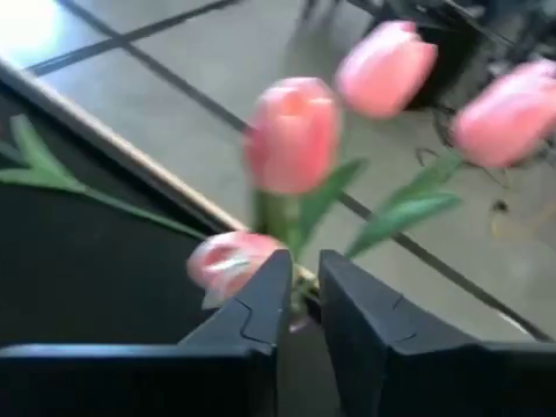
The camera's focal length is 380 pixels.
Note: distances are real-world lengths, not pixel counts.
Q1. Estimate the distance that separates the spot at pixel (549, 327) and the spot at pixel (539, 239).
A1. About 56.6 cm.

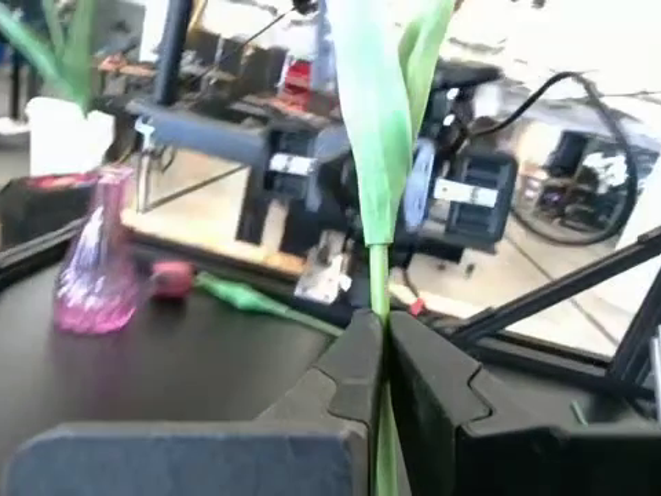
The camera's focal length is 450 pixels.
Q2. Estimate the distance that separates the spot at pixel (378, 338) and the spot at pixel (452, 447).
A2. About 3.0 cm.

